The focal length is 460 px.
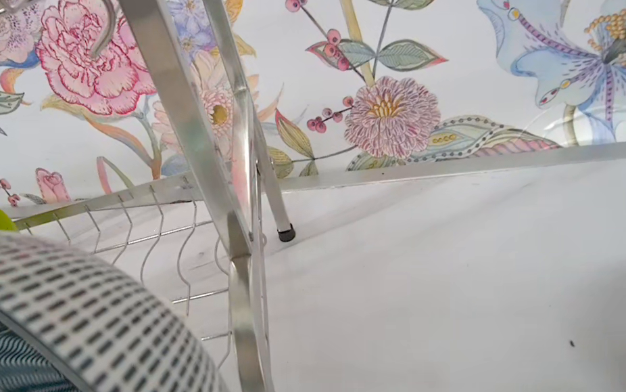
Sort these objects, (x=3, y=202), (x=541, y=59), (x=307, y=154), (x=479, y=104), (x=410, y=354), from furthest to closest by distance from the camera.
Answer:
(x=3, y=202), (x=307, y=154), (x=479, y=104), (x=541, y=59), (x=410, y=354)

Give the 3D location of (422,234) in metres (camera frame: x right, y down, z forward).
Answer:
(0.088, 0.032, 0.407)

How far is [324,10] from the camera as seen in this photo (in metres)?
0.428

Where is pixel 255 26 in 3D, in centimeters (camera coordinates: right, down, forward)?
(-5.9, -15.0, 44.1)

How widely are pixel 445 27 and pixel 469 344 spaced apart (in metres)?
0.254

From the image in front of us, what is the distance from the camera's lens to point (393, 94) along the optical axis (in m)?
0.471

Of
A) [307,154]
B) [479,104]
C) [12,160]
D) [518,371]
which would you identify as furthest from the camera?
[12,160]

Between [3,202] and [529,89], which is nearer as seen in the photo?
[529,89]

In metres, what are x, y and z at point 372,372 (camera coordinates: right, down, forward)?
(0.039, 0.117, 0.324)

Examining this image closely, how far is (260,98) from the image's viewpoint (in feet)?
1.584

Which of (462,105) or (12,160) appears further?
(12,160)

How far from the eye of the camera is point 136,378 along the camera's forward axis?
2.45 inches

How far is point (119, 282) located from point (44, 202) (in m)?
0.642

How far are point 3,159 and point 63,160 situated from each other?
9.6cm

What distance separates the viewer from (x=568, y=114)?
18.48 inches

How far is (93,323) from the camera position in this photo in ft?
0.209

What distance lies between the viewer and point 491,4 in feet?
1.371

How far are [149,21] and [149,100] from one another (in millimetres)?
376

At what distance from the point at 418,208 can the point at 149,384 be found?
0.385 meters

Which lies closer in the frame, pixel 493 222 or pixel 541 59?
pixel 493 222

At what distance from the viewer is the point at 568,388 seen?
29.7cm

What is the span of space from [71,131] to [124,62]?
0.415 ft

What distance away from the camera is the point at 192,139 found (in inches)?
6.84
